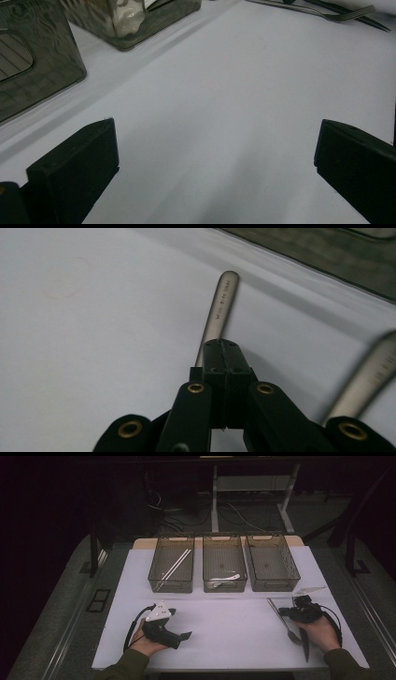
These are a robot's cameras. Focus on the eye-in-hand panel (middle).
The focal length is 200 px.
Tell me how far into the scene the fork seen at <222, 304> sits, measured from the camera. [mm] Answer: 128
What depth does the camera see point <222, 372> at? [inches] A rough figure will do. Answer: 3
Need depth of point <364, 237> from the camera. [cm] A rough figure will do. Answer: 10
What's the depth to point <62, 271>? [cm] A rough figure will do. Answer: 16
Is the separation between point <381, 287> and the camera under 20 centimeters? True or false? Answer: True
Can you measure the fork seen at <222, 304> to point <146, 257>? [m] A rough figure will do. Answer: 0.07
